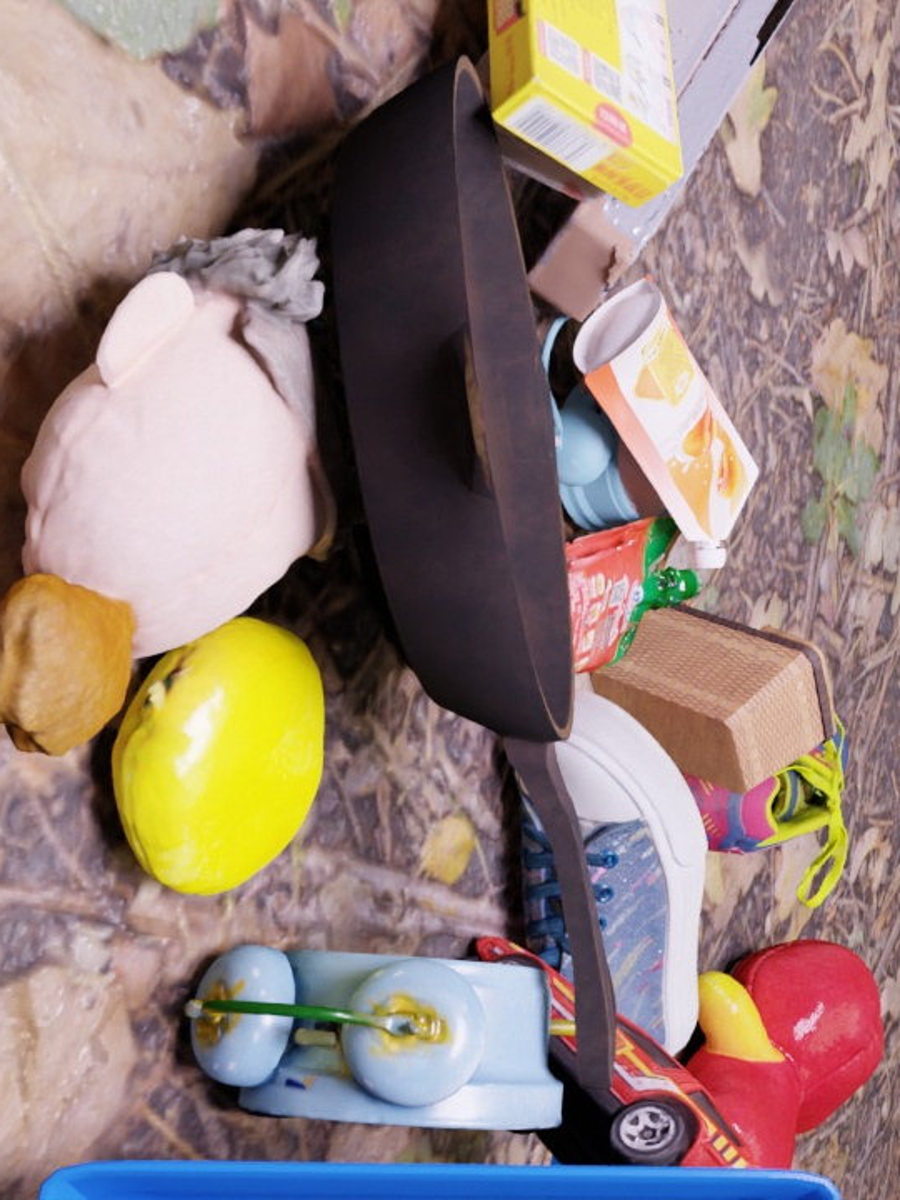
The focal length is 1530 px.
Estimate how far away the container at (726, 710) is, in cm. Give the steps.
Edges: (644, 615), (800, 758)
Real size parallel to the image plane ≈ 10.5 cm
Apparent size = √((800 − 644)² + (758 − 615)²) = 212 px
Depth = focal length × real size ÷ apparent size = 1530 × 10.5 ÷ 212 = 75.8 cm
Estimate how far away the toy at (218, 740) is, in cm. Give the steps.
Edges: (220, 626), (220, 894)
Real size parallel to the image plane ≈ 8.9 cm
Apparent size = 894 − 626 = 268 px
Depth = focal length × real size ÷ apparent size = 1530 × 8.9 ÷ 268 = 50.8 cm
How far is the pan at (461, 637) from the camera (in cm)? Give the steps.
Edges: (441, 64), (584, 1086)
Real size parallel to the image plane ≈ 35.8 cm
Apparent size = √((584 − 441)² + (1086 − 64)²) = 1032 px
Depth = focal length × real size ÷ apparent size = 1530 × 35.8 ÷ 1032 = 53.1 cm
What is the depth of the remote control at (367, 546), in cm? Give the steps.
Edges: (340, 393), (406, 666)
Real size parallel to the image plane ≈ 10.9 cm
Apparent size = √((406 − 340)² + (666 − 393)²) = 281 px
Depth = focal length × real size ÷ apparent size = 1530 × 10.9 ÷ 281 = 59.3 cm
